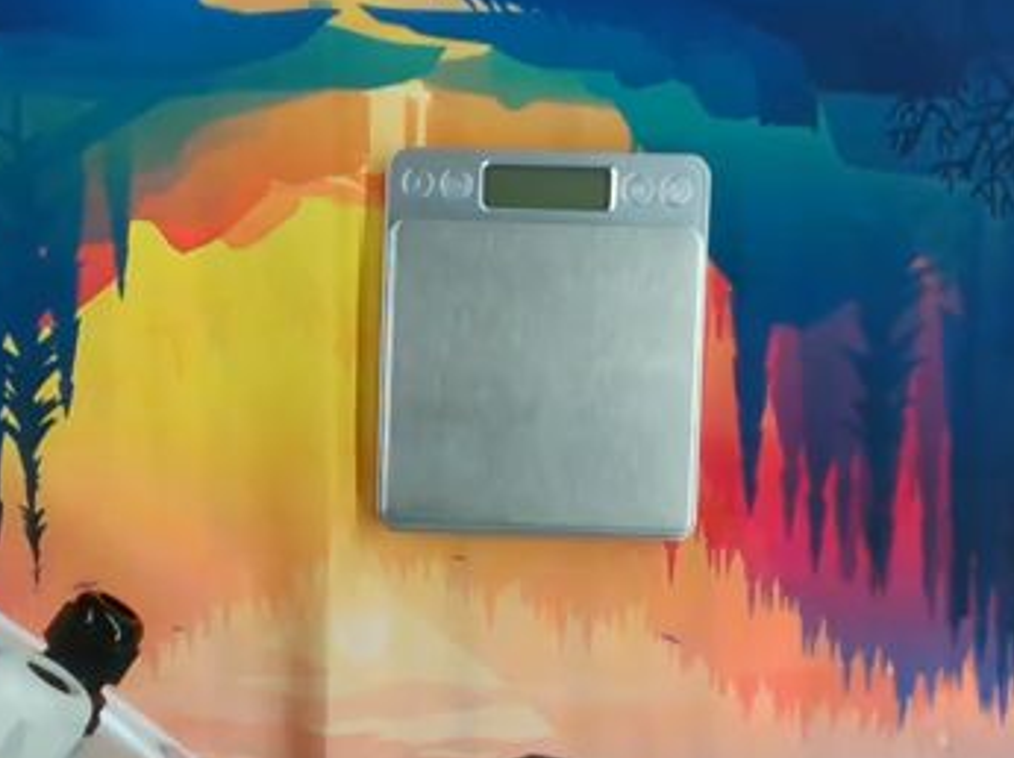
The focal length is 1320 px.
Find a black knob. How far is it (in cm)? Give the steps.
Pixel: (92, 636)
Opposite edges: (45, 632), (120, 677)
Span in the image = √((120 − 45)² + (677 − 632)²) = 87 px
Actual span ≈ 2.5 cm
Distance = focal length × actual span ÷ span in the image = 1320 × 2.5 ÷ 87 = 37.9 cm
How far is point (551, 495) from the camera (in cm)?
44.8
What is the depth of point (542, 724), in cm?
46.6
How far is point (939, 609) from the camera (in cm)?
46.7
